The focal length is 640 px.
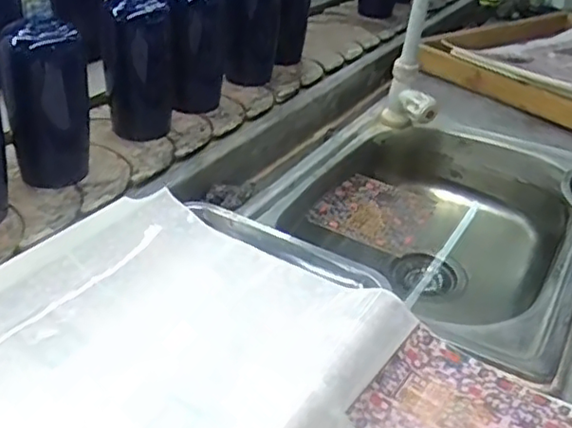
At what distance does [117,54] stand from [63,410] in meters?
0.442

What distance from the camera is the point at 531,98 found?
1014 mm

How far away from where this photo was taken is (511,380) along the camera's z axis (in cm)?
51.8

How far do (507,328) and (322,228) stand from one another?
27.2 centimetres

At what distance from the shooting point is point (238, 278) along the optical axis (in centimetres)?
59.3

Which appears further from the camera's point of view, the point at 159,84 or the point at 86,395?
the point at 159,84

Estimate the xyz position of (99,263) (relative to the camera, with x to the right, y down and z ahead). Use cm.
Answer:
(-17.3, 4.6, 58.6)

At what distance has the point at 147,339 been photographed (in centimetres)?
52.2

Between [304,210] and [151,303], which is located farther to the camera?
[304,210]

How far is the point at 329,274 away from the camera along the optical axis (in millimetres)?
597

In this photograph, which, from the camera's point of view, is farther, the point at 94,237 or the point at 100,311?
the point at 94,237

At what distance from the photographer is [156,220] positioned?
0.654 m

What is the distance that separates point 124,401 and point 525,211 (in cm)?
69.5

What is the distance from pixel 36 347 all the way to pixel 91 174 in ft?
0.862

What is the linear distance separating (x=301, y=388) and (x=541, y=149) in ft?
1.976

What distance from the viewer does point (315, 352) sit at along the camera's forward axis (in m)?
0.497

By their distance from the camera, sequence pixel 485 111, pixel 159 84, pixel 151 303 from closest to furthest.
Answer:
pixel 151 303 → pixel 159 84 → pixel 485 111

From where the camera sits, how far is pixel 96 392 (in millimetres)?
475

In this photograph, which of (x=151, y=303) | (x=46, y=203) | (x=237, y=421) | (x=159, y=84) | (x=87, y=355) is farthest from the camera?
(x=159, y=84)

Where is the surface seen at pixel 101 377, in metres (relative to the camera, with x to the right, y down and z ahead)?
(-0.141, 0.126, 0.487)

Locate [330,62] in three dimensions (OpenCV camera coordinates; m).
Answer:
(0.079, -0.269, 1.121)

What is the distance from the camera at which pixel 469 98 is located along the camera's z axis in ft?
3.565

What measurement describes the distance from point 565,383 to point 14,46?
1.928ft
